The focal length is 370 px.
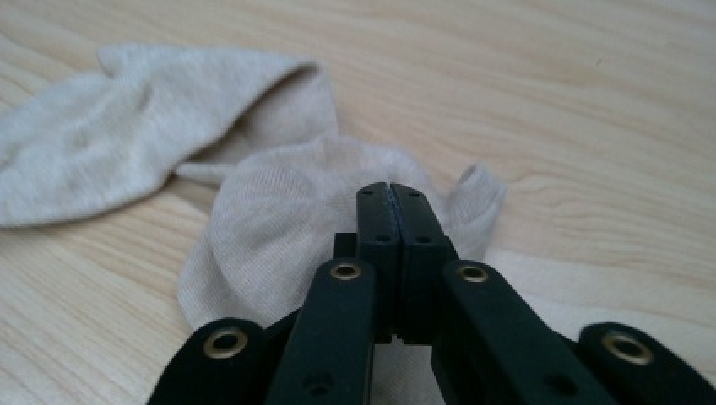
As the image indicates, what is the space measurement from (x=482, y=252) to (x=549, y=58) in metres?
0.140

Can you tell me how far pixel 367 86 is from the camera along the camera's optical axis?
0.572 ft

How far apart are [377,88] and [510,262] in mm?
98

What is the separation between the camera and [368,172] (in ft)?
0.363

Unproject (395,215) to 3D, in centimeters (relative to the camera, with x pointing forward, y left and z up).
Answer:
(9.0, -0.9, -0.3)

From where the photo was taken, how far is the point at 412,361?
9.0 cm

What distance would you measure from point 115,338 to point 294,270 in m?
0.066

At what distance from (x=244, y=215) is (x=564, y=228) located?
0.394 ft

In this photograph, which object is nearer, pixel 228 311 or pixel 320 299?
pixel 320 299

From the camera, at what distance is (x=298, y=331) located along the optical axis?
5.6 cm

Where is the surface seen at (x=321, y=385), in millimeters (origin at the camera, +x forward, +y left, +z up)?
(48, 5, -24)

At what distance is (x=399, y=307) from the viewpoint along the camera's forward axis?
0.260ft

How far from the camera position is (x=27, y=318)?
11.3 centimetres

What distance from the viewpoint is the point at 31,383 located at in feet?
0.340

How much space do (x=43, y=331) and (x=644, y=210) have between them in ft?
0.720

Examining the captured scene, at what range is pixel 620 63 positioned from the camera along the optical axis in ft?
0.650

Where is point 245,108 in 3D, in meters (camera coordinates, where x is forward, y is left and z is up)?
(0.132, 0.040, 0.034)

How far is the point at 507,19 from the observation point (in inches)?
8.33

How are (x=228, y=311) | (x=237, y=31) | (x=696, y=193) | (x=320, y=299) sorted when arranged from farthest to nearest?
(x=237, y=31)
(x=696, y=193)
(x=228, y=311)
(x=320, y=299)

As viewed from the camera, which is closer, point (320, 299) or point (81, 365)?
point (320, 299)

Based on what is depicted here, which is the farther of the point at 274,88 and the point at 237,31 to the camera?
the point at 237,31

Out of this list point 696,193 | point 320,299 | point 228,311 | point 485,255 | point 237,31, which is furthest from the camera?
point 237,31

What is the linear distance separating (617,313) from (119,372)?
16.1 centimetres
